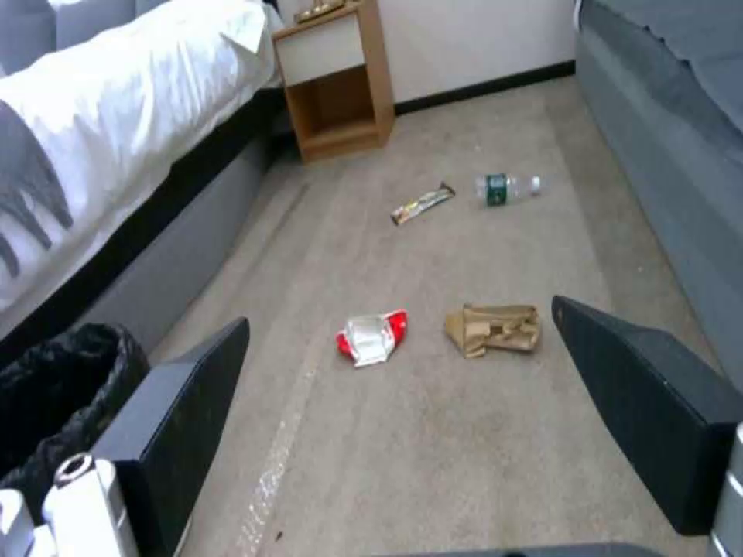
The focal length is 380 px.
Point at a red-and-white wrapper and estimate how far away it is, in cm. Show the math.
Location: (371, 339)
Opposite edges: (337, 345), (405, 333)
Span in pixels = √((405 - 337)² + (345 - 333)²) = 69 px
Actual span ≈ 14.8 cm
Distance = focal length × actual span / span in pixels = 380 × 14.8 / 69 = 81.5 cm
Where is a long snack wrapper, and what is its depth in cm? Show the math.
Location: (422, 203)
Opposite edges: (392, 220), (451, 187)
Span in pixels = √((451 - 392)² + (220 - 187)²) = 68 px
Actual span ≈ 21.2 cm
Distance = focal length × actual span / span in pixels = 380 × 21.2 / 68 = 118.5 cm
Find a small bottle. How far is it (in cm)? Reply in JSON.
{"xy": [505, 189], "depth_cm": 105.6}
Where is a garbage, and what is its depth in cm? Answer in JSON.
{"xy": [398, 313], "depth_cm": 83.6}
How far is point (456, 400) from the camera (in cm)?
67.4
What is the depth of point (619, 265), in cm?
79.1
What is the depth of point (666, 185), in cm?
70.0
